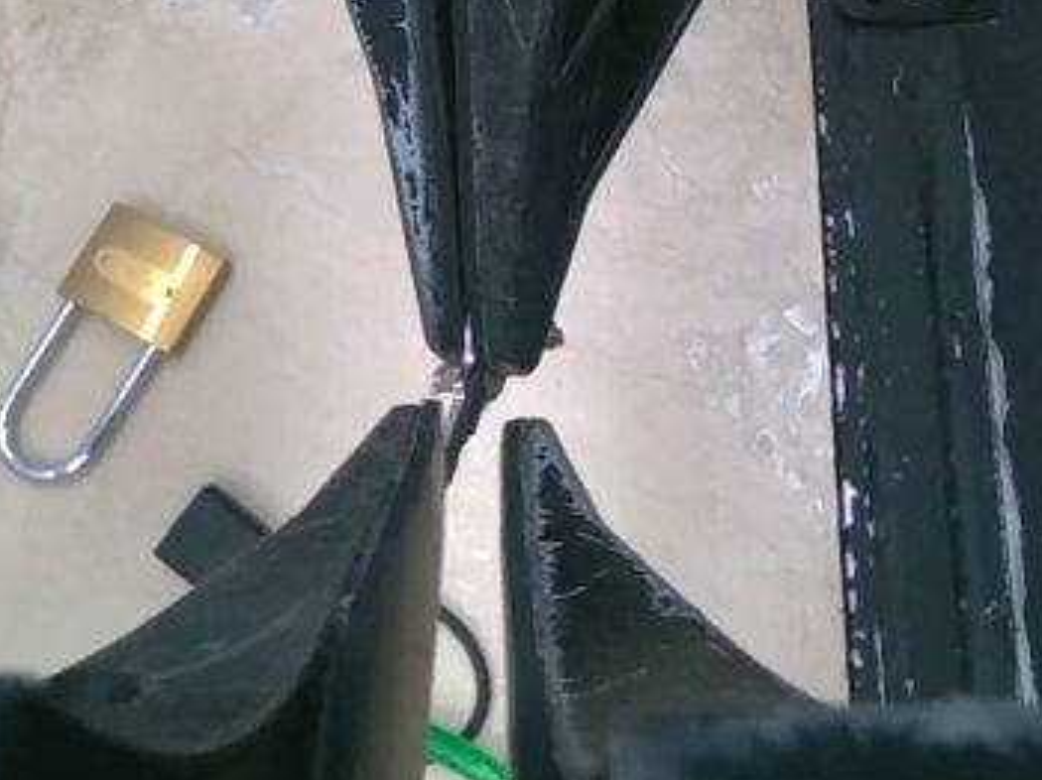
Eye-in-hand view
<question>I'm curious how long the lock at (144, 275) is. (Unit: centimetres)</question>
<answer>11.6</answer>
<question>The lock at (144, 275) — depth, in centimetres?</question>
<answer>52.2</answer>
